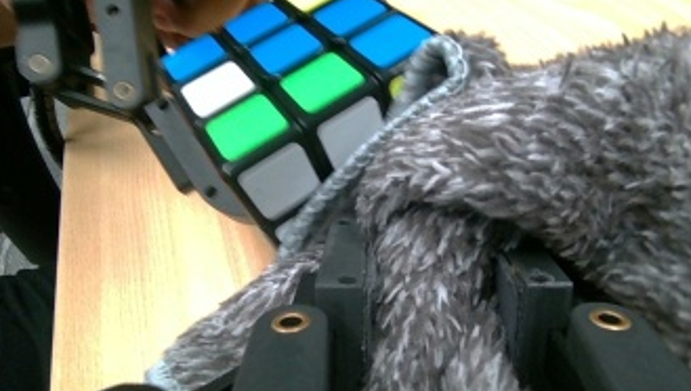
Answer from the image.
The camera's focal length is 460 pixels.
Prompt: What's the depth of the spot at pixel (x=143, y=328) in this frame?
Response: ~8.0 inches

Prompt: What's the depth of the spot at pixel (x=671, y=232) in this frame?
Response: ~2.9 inches

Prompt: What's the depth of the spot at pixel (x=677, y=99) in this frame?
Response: ~2.9 inches

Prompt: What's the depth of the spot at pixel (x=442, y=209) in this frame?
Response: ~3.2 inches

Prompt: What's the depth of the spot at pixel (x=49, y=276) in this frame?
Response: ~12.9 inches

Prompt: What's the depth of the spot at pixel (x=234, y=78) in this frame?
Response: ~5.1 inches

